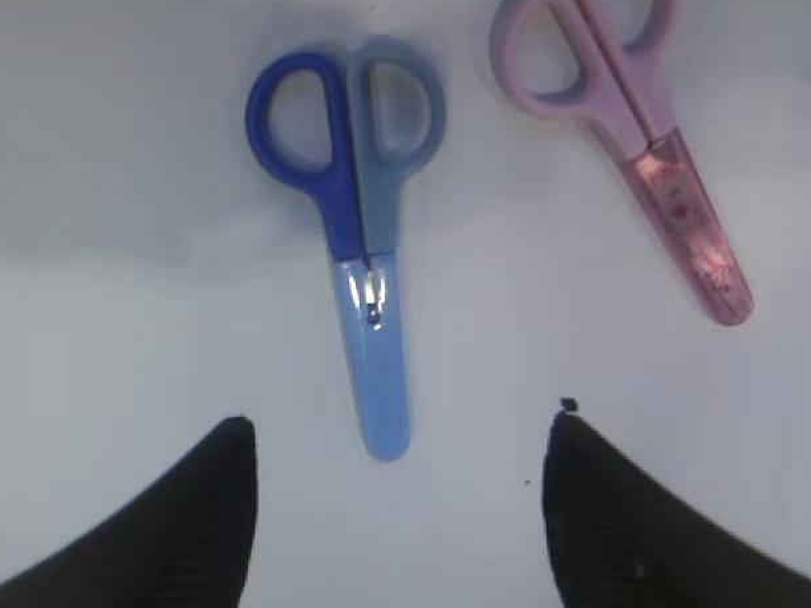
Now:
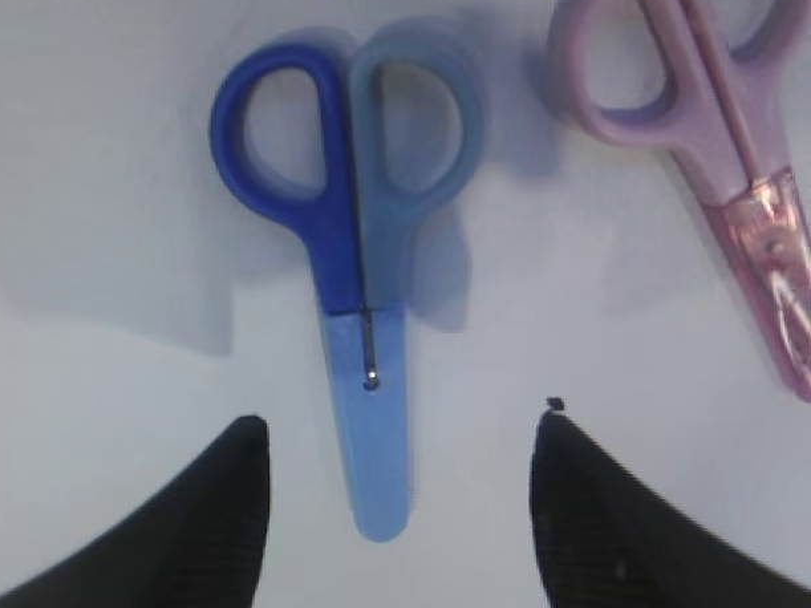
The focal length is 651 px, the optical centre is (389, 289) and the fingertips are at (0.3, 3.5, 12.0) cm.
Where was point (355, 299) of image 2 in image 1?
[357, 247]
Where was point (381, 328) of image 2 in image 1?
[379, 271]
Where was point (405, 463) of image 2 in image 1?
[403, 390]
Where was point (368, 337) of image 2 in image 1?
[369, 280]
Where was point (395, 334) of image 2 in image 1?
[390, 276]
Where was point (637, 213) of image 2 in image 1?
[568, 173]
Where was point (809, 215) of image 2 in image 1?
[697, 167]
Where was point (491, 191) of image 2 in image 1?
[456, 161]
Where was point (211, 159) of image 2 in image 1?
[246, 141]
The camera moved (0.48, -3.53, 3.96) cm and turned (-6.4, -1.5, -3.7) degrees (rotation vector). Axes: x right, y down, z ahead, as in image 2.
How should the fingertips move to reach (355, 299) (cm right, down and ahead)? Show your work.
Match in image 1: (357, 247)
Lens distortion: small
Without the rotation = (357, 247) rotated by (6.4, 1.5, 3.7) degrees = (379, 172)
Shift in y = 172 − 299 = -127 px
Pixels from centre = 172 − 289 = -117 px
Depth = (focal length × move down − pixels from centre × move ahead) ÷ shift = (651 × (-3.53) − (-117) × 3.96) ÷ (-127) = (-2298.03 − (-463.32)) ÷ (-127) = -1834.71 ÷ (-127) = 14.4 cm
Right of the camera = (x − centre x) × depth ÷ focal length = (355 − 389) × 14.4 ÷ 651 = -0.8 cm
Down from the camera = (y − centre y) × depth ÷ focal length = (299 − 289) × 14.4 ÷ 651 = 0.2 cm
Offset = (right, down, depth) − fingertips = (-0.8, 0.2, 14.4) − (0.3, 3.5, 12.0) = (-1.1, -3.3, 2.4) cm
Between the fingers? no
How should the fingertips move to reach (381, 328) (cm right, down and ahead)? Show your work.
Match in image 1: (379, 271)
Lens distortion: small
Without the rotation = (379, 271) rotated by (6.4, 1.5, 3.7) degrees = (400, 198)
Shift in y = 198 − 328 = -130 px
Pixels from centre = 198 − 289 = -91 px
Depth = (focal length × move down − pixels from centre × move ahead) ÷ shift = (651 × (-3.53) − (-91) × 3.96) ÷ (-130) = (-2298.03 − (-360.36)) ÷ (-130) = -1937.67 ÷ (-130) = 14.9 cm
Right of the camera = (x − centre x) × depth ÷ focal length = (381 − 389) × 14.9 ÷ 651 = -0.2 cm
Down from the camera = (y − centre y) × depth ÷ focal length = (328 − 289) × 14.9 ÷ 651 = 0.9 cm
Offset = (right, down, depth) − fingertips = (-0.2, 0.9, 14.9) − (0.3, 3.5, 12.0) = (-0.5, -2.6, 2.9) cm
Between the fingers? no
